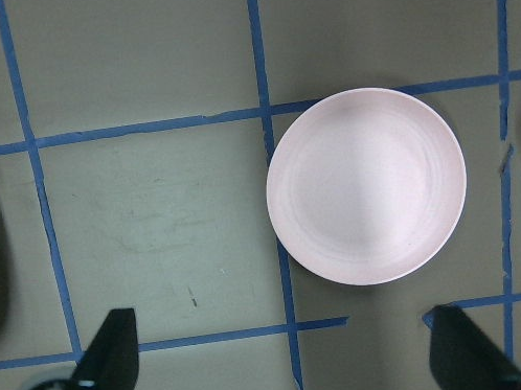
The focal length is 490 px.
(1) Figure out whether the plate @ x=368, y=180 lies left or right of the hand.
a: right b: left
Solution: a
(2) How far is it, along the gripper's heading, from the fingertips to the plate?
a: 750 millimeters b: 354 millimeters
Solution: b
